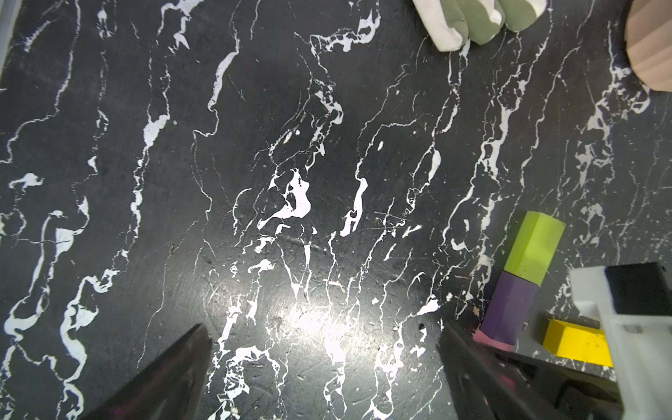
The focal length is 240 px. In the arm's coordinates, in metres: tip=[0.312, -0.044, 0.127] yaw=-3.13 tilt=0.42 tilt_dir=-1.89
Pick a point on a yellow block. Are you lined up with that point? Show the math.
Yellow block: pixel (575, 342)
Where the gripper would land: (310, 255)
Gap right in the picture ~ 0.263 m
Gap up in the picture ~ -0.088 m
Picture right, in the arm's axes = (cos(yaw), sin(yaw)) = (cos(-3.13), sin(-3.13)) = (-1.000, -0.012)
Picture up, in the arm's axes = (-sin(yaw), cos(yaw)) = (0.012, -1.000)
Move = gap right * picture right + gap up * picture up = 0.263 * (-1.000, -0.012) + (-0.088) * (0.012, -1.000) = (-0.264, 0.085) m
New position = tip + move = (0.312, -0.044) + (-0.264, 0.085) = (0.048, 0.041) m
Distance to move = sqrt((-0.264)**2 + 0.085**2) = 0.277 m
Lined up (within 0.02 m)? 0.277 >= 0.02, so no
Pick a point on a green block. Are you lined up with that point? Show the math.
Green block: pixel (540, 232)
Where the gripper would land: (310, 255)
Gap right in the picture ~ 0.215 m
Gap up in the picture ~ 0.017 m
Picture right, in the arm's axes = (cos(yaw), sin(yaw)) = (cos(-3.13), sin(-3.13)) = (-1.000, -0.012)
Picture up, in the arm's axes = (-sin(yaw), cos(yaw)) = (0.012, -1.000)
Move = gap right * picture right + gap up * picture up = 0.215 * (-1.000, -0.012) + 0.017 * (0.012, -1.000) = (-0.215, -0.020) m
New position = tip + move = (0.312, -0.044) + (-0.215, -0.020) = (0.097, -0.064) m
Distance to move = sqrt((-0.215)**2 + (-0.020)**2) = 0.216 m
Lined up (within 0.02 m)? 0.216 >= 0.02, so no
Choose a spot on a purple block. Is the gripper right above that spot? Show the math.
Purple block: pixel (514, 295)
Where the gripper would land: (310, 255)
Gap right in the picture ~ 0.192 m
Gap up in the picture ~ -0.038 m
Picture right, in the arm's axes = (cos(yaw), sin(yaw)) = (cos(-3.13), sin(-3.13)) = (-1.000, -0.012)
Picture up, in the arm's axes = (-sin(yaw), cos(yaw)) = (0.012, -1.000)
Move = gap right * picture right + gap up * picture up = 0.192 * (-1.000, -0.012) + (-0.038) * (0.012, -1.000) = (-0.192, 0.036) m
New position = tip + move = (0.312, -0.044) + (-0.192, 0.036) = (0.120, -0.008) m
Distance to move = sqrt((-0.192)**2 + 0.036**2) = 0.195 m
Lined up (within 0.02 m)? 0.195 >= 0.02, so no
